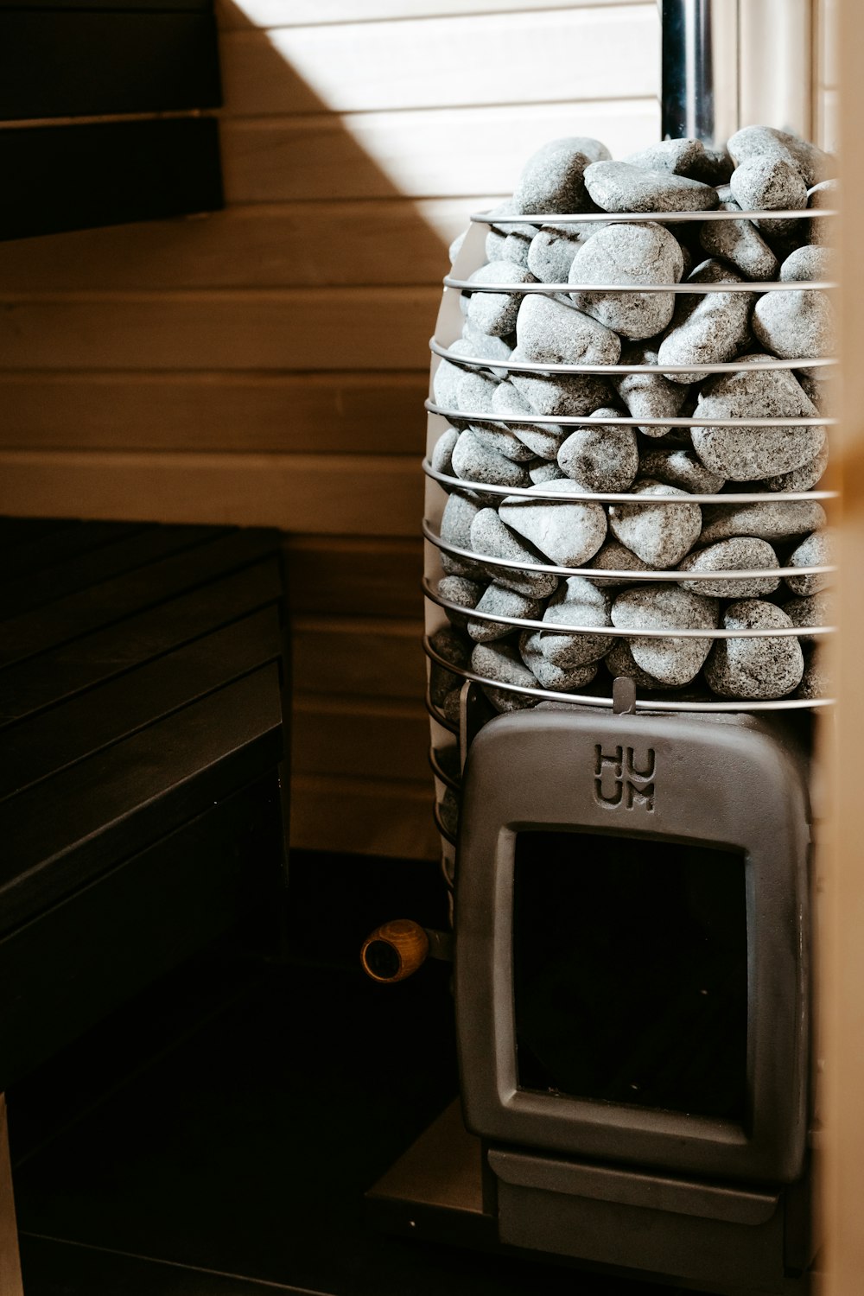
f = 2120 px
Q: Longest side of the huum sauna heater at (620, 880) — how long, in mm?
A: The longest visible dimension of the huum sauna heater at (620, 880) is 857 millimetres.
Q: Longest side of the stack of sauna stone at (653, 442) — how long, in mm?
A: The longest visible dimension of the stack of sauna stone at (653, 442) is 442 millimetres.
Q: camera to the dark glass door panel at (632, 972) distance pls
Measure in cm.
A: The estimated depth of the dark glass door panel at (632, 972) from the camera is 175.2 centimetres.
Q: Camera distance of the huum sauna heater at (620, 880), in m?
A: The huum sauna heater at (620, 880) is at a depth of 1.766 metres.
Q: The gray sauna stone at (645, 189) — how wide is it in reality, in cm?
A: Width-wise, the gray sauna stone at (645, 189) comes in at 10.6 centimetres.
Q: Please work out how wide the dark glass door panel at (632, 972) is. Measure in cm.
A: The span of the dark glass door panel at (632, 972) from edge to edge is 20.3 centimetres.
